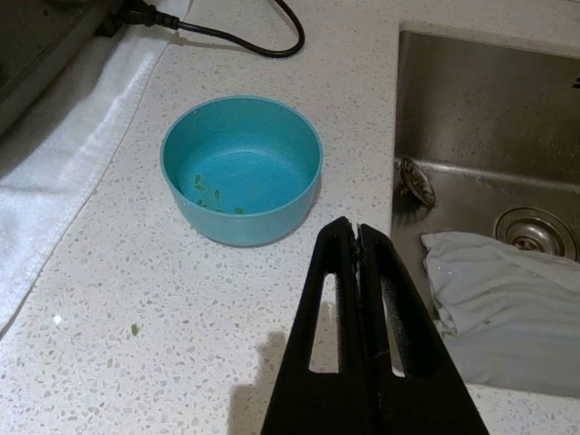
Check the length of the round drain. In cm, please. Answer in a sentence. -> It's 11.3 cm long.
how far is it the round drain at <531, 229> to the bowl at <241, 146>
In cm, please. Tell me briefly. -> About 46.0 cm, straight-line.
